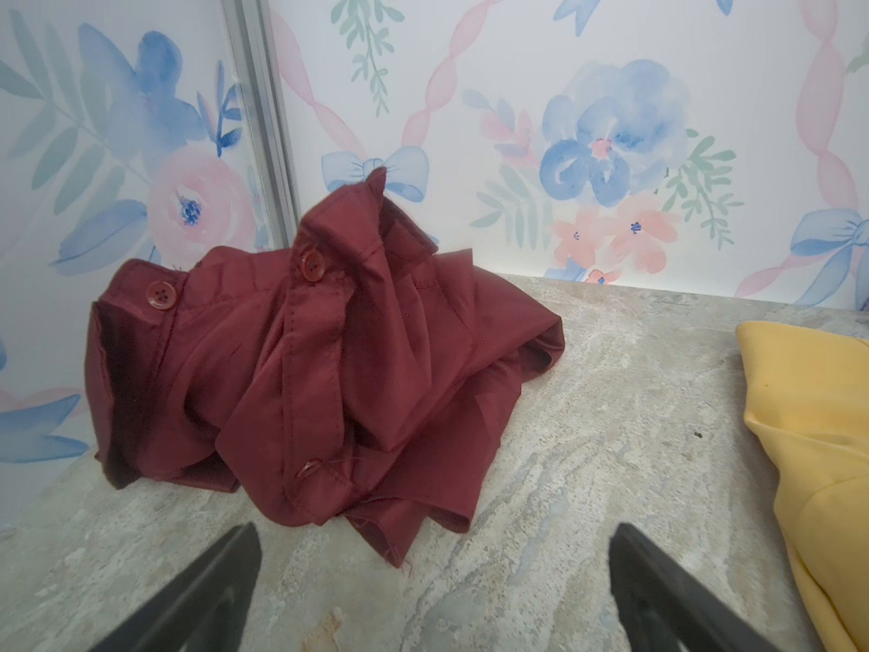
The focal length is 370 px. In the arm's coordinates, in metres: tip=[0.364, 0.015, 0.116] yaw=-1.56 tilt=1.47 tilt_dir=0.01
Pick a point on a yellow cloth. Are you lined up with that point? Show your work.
Yellow cloth: pixel (852, 415)
Spot straight below the gripper: below the picture
Error right in the picture ~ 0.267 m
Error up in the picture ~ 0.113 m
Picture right, in the arm's axes = (cos(yaw), sin(yaw)) = (cos(-1.56), sin(-1.56)) = (0.011, -1.000)
Picture up, in the arm's axes = (-sin(yaw), cos(yaw)) = (1.000, 0.011)
Move = error right * picture right + error up * picture up = 0.267 * (0.011, -1.000) + 0.113 * (1.000, 0.011) = (0.116, -0.266) m
New position = tip + move = (0.364, 0.015) + (0.116, -0.266) = (0.480, -0.251) m
Distance to move = sqrt(0.116**2 + (-0.266)**2) = 0.290 m
Lined up (within 0.02 m)? 0.290 >= 0.02, so no
